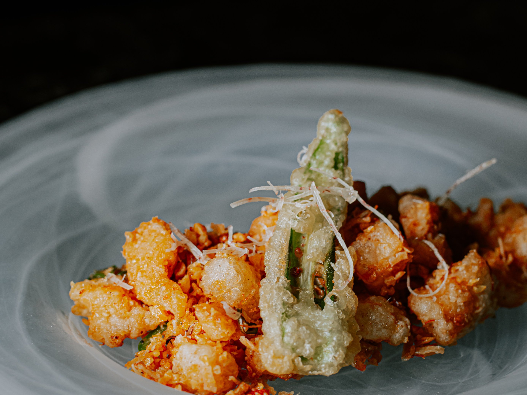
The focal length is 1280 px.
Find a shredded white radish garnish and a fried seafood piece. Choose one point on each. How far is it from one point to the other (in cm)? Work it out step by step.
Shredded white radish garnish: at (334, 232), depth ≈ 43.4 cm
Fried seafood piece: at (154, 266), depth ≈ 43.7 cm
Difference across the image ≈ 6.3 cm
Depth difference = 43.7 - 43.4 = 0.3 cm
Total distance = √(difference across the image² + depth difference²) = √(6.3² + 0.3²) = 6.3 cm
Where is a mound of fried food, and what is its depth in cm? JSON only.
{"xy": [389, 290], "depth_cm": 44.6}
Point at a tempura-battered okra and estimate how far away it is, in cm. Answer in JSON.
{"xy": [310, 266], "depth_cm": 43.0}
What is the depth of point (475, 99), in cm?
60.6
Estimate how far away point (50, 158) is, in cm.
54.5
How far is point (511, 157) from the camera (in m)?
0.571
